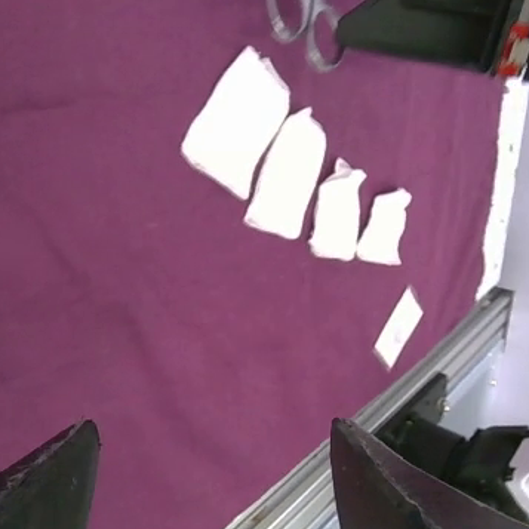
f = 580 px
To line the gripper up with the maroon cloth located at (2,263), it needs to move 0.09 metres left.
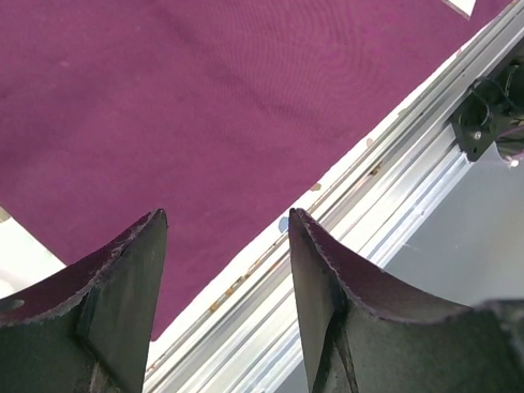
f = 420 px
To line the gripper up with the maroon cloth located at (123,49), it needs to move 0.07 metres left.
